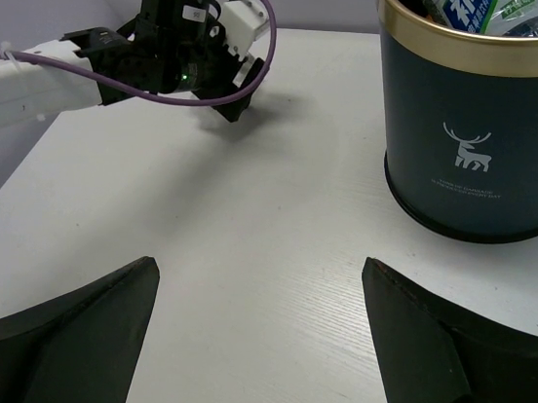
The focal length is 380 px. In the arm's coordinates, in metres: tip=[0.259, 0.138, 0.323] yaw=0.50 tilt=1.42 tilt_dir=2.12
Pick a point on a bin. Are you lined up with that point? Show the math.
Bin: at (480, 111)
Spot straight below the gripper: (356, 378)
Gap right in the picture ≈ 0.130 m
Gap up in the picture ≈ 0.148 m
Picture right, in the arm's axes = (cos(yaw), sin(yaw)) = (cos(0.50), sin(0.50)) = (0.878, 0.479)
Picture up, in the arm's axes = (-sin(yaw), cos(yaw)) = (-0.479, 0.878)
Move = gap right * picture right + gap up * picture up = 0.130 * (0.878, 0.479) + 0.148 * (-0.479, 0.878) = (0.043, 0.192) m
New position = tip + move = (0.259, 0.138) + (0.043, 0.192) = (0.302, 0.330) m
Length of the move = sqrt(0.043^2 + 0.192^2) = 0.197 m
Lined up (within 0.02 m)? 0.197 >= 0.02, so no
